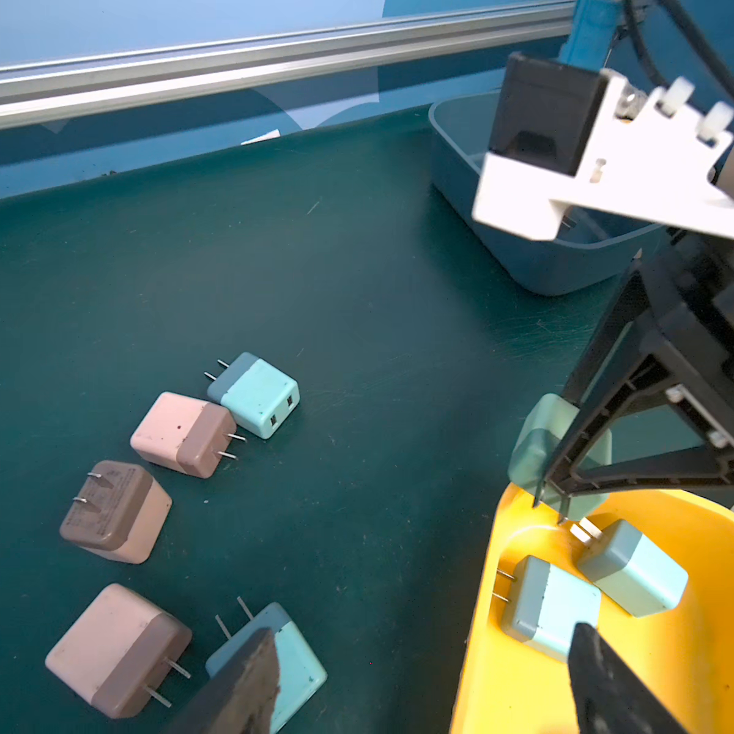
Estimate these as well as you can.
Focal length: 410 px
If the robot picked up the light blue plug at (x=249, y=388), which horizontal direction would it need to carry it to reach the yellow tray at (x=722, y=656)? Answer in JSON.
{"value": "right"}
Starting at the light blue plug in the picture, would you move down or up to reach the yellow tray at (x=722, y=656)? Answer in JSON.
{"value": "down"}
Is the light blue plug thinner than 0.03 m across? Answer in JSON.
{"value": false}
